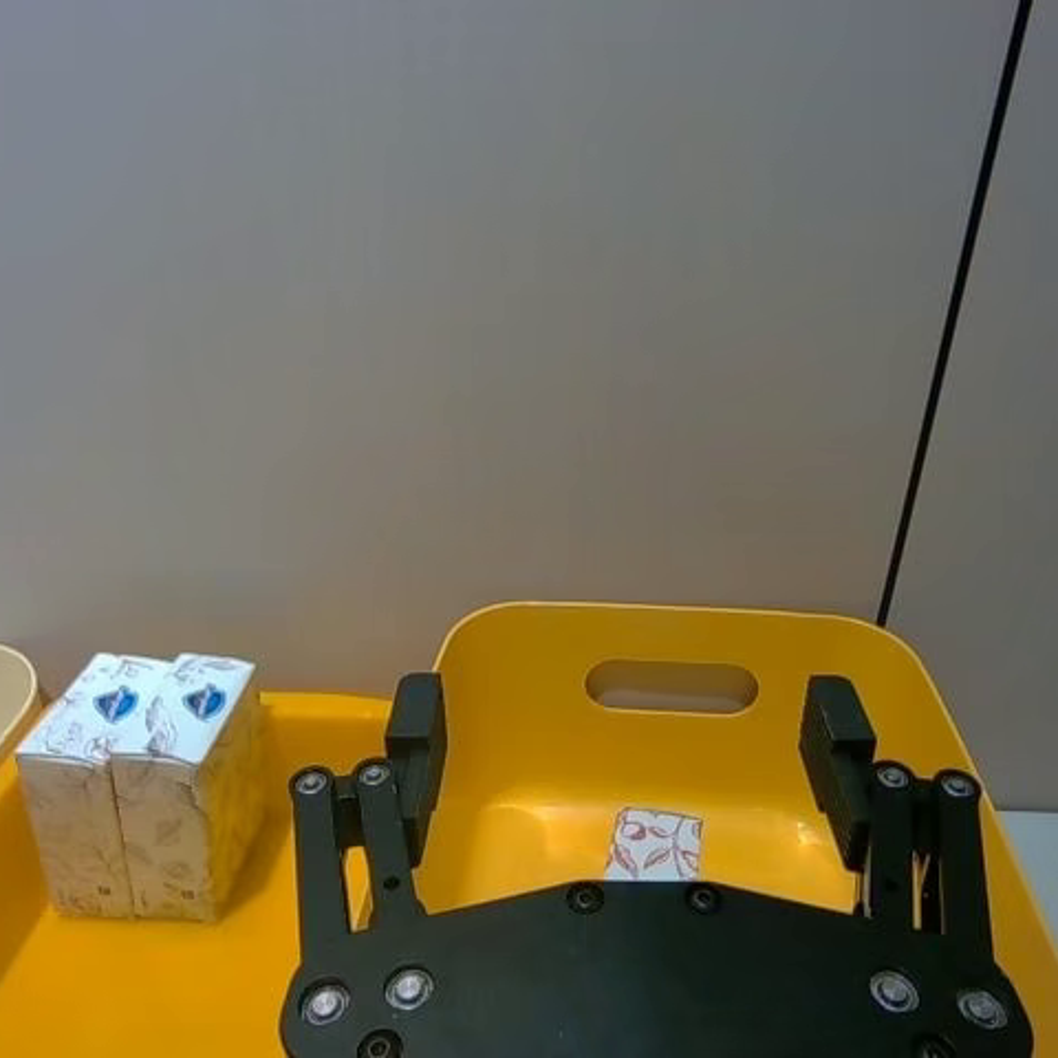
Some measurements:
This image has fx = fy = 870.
How long is the small cream carton at pixel (188, 787) in actual size? Report lengths in m. Tell me briefly.
Roughly 0.113 m at its longest.
